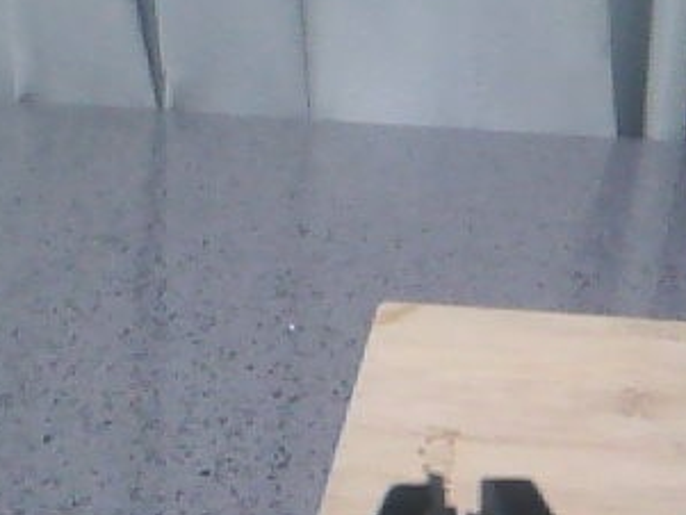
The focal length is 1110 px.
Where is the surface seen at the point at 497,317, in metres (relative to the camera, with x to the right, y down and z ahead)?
(0.051, 0.020, 0.366)

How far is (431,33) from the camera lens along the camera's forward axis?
2.220ft

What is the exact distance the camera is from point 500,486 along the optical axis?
0.117 metres

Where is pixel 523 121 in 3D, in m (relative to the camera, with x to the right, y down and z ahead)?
(0.111, -0.084, 0.685)

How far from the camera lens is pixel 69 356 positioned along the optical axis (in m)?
0.375

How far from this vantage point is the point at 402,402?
0.309m

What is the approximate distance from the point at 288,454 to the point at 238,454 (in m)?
0.014

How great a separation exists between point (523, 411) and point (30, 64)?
1.594ft

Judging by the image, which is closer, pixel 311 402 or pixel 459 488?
pixel 459 488

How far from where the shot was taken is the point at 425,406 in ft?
1.009

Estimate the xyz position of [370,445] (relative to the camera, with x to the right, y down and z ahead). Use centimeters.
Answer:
(0.7, 4.9, 28.7)

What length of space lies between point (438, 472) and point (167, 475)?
0.076 meters

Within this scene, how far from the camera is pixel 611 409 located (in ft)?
1.008

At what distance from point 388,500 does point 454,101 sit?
0.587 m

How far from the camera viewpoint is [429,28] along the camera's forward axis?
2.217ft

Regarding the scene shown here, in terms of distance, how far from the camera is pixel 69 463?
31.0 cm

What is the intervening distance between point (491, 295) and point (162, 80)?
0.334 m

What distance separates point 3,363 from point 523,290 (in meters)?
0.193

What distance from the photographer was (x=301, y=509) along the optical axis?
0.287 m
